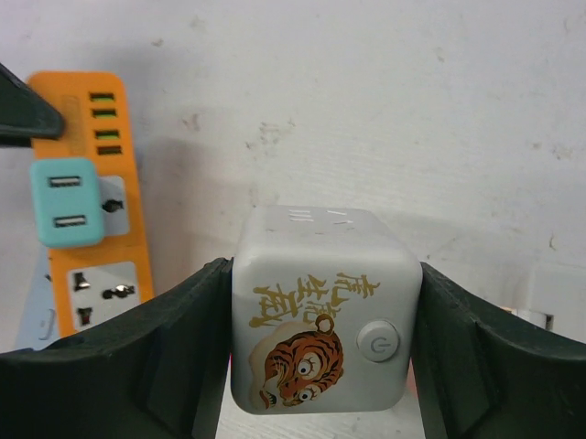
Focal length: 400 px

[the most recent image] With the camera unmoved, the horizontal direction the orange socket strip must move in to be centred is right.
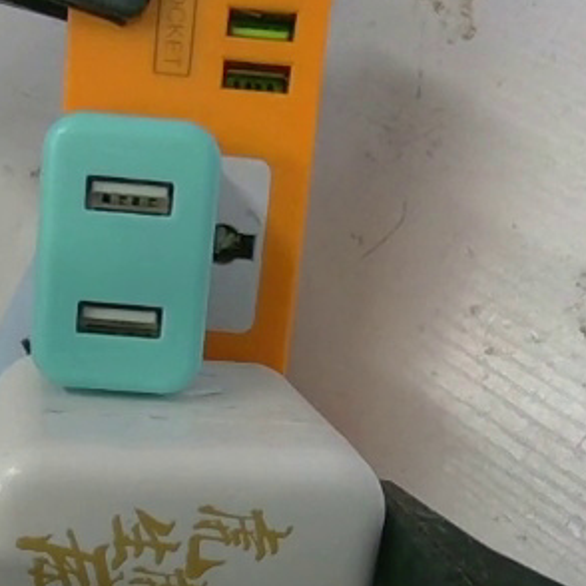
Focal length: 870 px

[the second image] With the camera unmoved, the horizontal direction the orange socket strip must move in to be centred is right.
